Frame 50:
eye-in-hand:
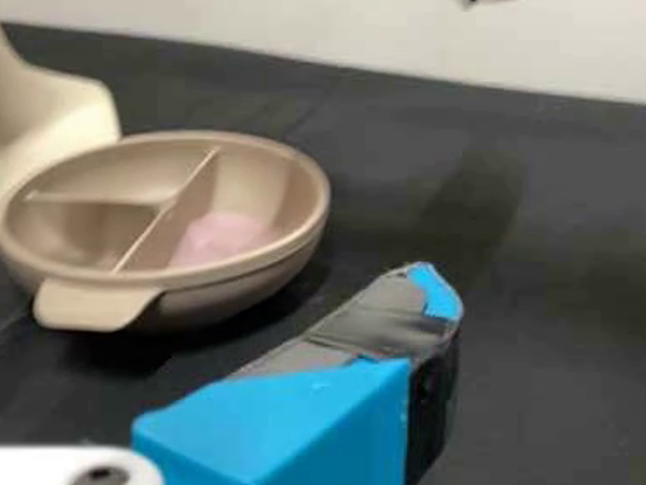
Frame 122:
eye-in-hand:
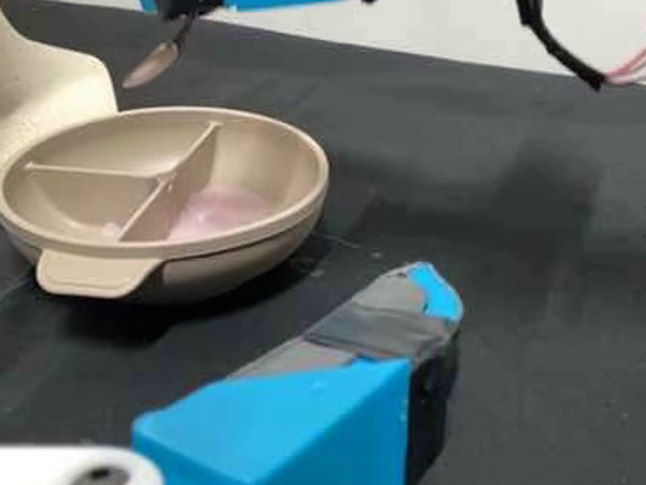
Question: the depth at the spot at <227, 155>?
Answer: 469mm

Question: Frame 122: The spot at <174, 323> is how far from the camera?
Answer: 371mm

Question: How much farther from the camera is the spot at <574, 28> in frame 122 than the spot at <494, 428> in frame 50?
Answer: 300mm

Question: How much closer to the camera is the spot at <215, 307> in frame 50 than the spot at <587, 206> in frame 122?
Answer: 97mm

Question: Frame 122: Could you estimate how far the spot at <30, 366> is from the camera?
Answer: 346mm

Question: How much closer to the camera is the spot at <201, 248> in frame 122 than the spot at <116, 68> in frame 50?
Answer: 381mm

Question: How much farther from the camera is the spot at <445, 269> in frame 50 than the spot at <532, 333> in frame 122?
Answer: 62mm

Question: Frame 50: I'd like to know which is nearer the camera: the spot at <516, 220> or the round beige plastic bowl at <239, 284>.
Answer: the round beige plastic bowl at <239, 284>

